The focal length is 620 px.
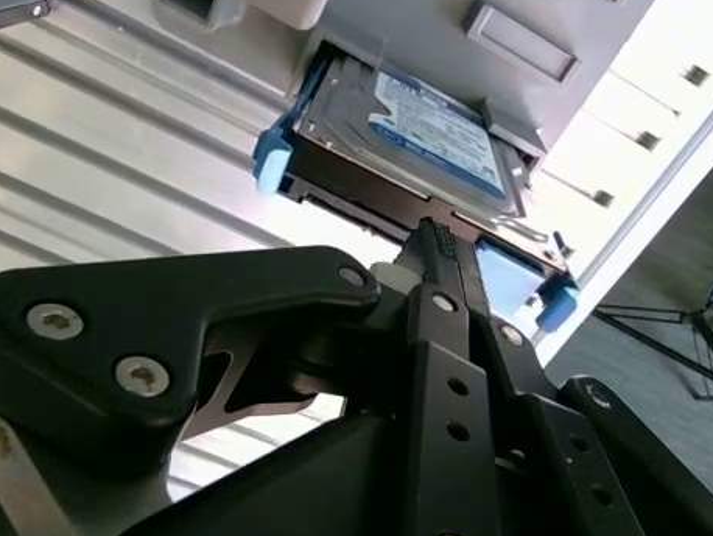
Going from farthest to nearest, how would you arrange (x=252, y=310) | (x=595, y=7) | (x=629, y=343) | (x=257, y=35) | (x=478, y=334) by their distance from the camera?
(x=629, y=343) > (x=257, y=35) > (x=595, y=7) > (x=478, y=334) > (x=252, y=310)

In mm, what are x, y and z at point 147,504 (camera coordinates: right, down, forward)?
(-24, 28, 72)

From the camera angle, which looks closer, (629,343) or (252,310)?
(252,310)

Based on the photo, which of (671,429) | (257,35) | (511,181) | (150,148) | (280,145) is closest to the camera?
(280,145)

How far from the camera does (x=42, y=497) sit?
0.07m

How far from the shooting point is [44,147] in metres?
0.37

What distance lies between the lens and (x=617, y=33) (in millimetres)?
304

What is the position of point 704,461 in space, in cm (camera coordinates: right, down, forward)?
(93.4, 51.9, 156.6)

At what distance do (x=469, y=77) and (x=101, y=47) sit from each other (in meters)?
0.19

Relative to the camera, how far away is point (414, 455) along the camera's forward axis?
0.07m

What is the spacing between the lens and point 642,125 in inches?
13.13

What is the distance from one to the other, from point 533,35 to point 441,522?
28.7cm

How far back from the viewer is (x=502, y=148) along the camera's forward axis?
290mm

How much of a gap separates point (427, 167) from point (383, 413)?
5.44 inches

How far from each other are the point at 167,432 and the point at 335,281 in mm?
45

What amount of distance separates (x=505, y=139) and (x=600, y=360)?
49.98 inches

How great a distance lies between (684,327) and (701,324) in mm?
97

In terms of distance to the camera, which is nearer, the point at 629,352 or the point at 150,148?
the point at 150,148

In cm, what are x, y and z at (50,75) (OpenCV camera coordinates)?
(-16.5, -10.4, 34.7)

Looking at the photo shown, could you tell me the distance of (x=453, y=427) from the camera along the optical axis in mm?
84

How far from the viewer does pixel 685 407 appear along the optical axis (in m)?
1.48

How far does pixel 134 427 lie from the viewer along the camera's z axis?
0.226ft
